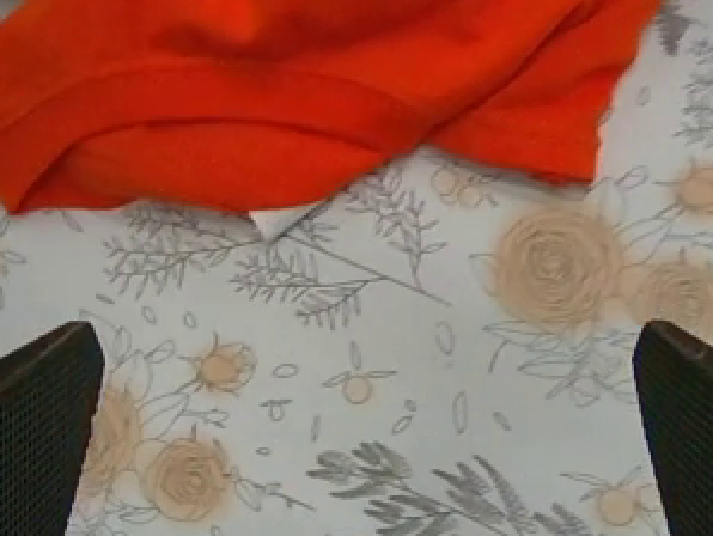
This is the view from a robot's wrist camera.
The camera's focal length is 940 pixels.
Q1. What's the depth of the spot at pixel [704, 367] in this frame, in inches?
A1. ~4.8 inches

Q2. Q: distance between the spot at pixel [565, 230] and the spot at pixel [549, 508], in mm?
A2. ~89 millimetres

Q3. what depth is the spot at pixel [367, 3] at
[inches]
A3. ~11.9 inches

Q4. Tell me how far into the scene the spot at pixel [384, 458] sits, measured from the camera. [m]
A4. ~0.306 metres

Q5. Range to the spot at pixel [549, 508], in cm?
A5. ~29.3 centimetres

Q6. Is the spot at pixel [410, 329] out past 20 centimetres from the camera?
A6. yes

